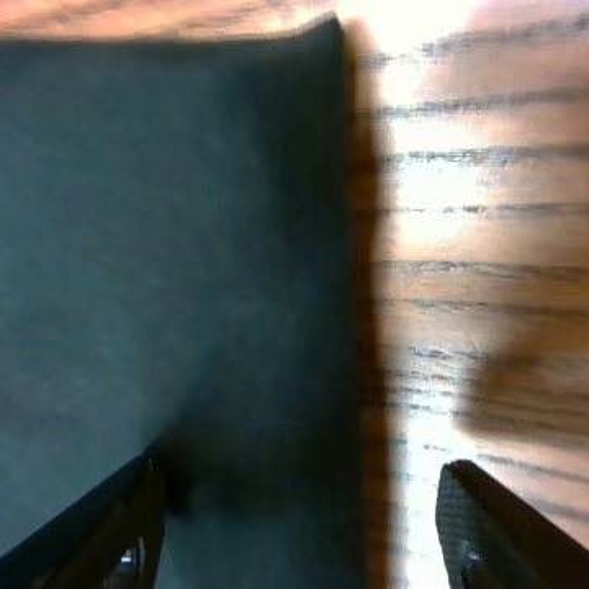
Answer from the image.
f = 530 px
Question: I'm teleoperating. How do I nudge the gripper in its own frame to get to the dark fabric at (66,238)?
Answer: left 5.0 cm / up 3.5 cm / forward 3.5 cm

